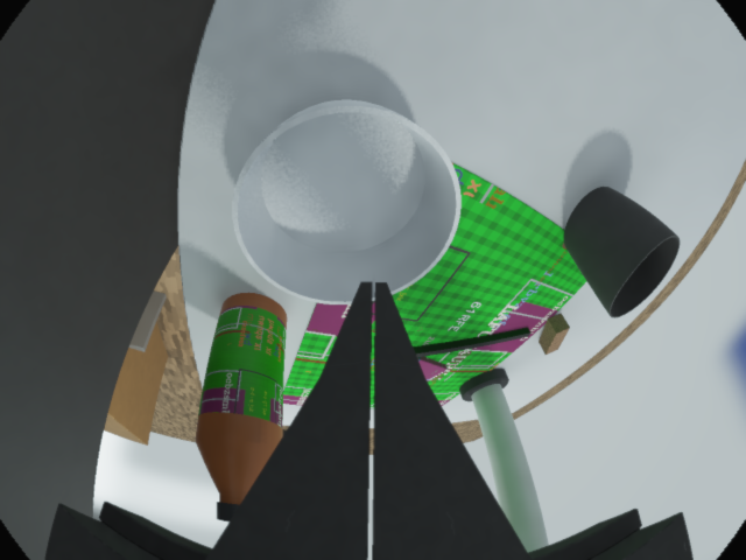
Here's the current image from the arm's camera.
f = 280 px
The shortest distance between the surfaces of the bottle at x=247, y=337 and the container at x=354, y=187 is 63 millimeters.
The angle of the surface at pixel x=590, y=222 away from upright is 7°.
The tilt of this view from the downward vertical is 45°.
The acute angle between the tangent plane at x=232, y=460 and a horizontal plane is 61°.
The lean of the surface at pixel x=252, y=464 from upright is 29°.
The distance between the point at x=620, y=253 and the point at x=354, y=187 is 203 millimeters.
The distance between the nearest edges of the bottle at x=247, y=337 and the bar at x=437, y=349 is 111 millimeters.
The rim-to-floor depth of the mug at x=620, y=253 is 82 millimeters.
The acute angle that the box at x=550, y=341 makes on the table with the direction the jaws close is 74°.
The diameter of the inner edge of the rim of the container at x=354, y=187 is 109 millimeters.
